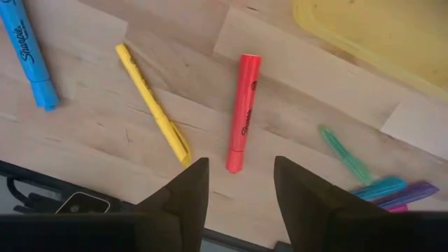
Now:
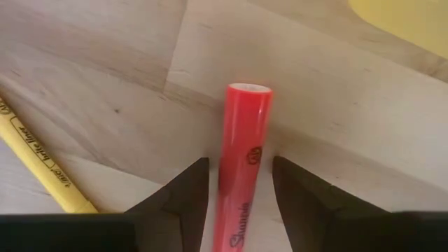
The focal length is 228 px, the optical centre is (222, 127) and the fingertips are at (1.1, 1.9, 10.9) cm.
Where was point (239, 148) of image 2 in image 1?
[248, 82]
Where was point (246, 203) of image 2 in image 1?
[250, 110]
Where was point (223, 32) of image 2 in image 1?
[240, 29]
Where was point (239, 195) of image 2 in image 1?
[246, 105]
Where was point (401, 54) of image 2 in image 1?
[317, 43]
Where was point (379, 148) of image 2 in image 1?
[307, 87]
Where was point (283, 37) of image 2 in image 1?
[267, 33]
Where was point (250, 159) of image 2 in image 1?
[252, 87]
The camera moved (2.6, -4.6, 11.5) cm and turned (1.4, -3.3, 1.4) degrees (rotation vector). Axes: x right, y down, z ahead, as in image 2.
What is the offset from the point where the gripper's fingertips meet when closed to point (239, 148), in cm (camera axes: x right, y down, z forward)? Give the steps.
In image 1: (248, 82)
Lens distortion: small
Without the rotation = (248, 82) rotated by (-1.4, 3.3, -1.4) degrees = (260, 87)
Shift in y = 87 - 148 = -61 px
Pixels from centre = 87 - 127 = -40 px
Depth = (focal length * move down - pixels from centre * move ahead) / shift = (228 * (-4.6) - (-40) * 11.5) / (-61) = (-1048.8 - (-460)) / (-61) = -588.8 / (-61) = 9.7 cm
Right of the camera = (x - centre x) * depth / focal length = (239 - 222) * 9.7 / 228 = 0.7 cm
Down from the camera = (y - centre y) * depth / focal length = (148 - 127) * 9.7 / 228 = 0.9 cm
From the fingertips = (right, down, depth) - fingertips = (0.7, 0.9, 9.7) - (1.1, 1.9, 10.9) = (-0.4, -1.0, -1.2) cm
If I closed now, would that point be between the fingertips? maybe
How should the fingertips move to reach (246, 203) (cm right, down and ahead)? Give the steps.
In image 1: (250, 110)
Lens distortion: small
Without the rotation = (250, 110) rotated by (-1.4, 3.3, -1.4) degrees = (263, 115)
Shift in y = 115 - 203 = -88 px
Pixels from centre = 115 - 127 = -12 px
Depth = (focal length * move down - pixels from centre * move ahead) / shift = (228 * (-4.6) - (-12) * 11.5) / (-88) = (-1048.8 - (-138)) / (-88) = -910.8 / (-88) = 10.3 cm
Right of the camera = (x - centre x) * depth / focal length = (246 - 222) * 10.3 / 228 = 1.1 cm
Down from the camera = (y - centre y) * depth / focal length = (203 - 127) * 10.3 / 228 = 3.4 cm
From the fingertips = (right, down, depth) - fingertips = (1.1, 3.4, 10.3) - (1.1, 1.9, 10.9) = (0.0, 1.5, -0.6) cm
If I closed now, would that point be between the fingertips? maybe
